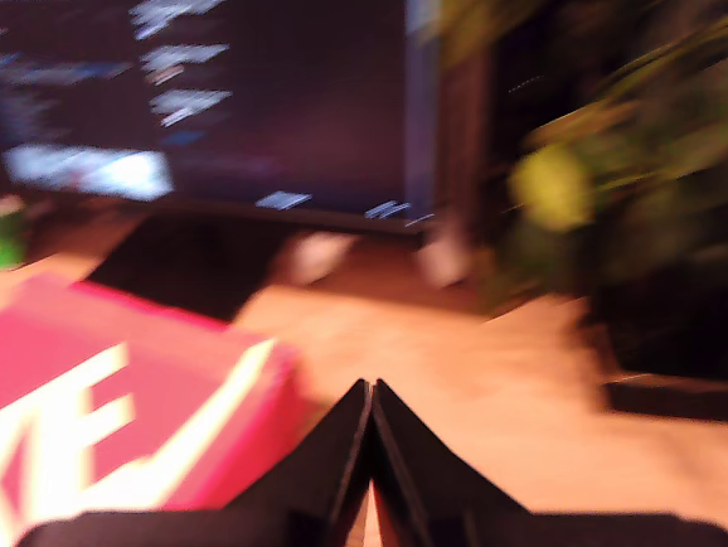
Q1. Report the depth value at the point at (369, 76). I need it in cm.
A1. around 34.7 centimetres

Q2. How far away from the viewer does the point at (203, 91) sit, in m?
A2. around 0.392 metres

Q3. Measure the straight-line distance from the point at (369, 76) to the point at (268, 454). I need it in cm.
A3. around 22.9 centimetres

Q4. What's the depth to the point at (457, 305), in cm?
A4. around 52.1 centimetres

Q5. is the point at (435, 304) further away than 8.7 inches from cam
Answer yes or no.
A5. yes

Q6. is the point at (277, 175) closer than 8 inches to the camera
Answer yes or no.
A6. no

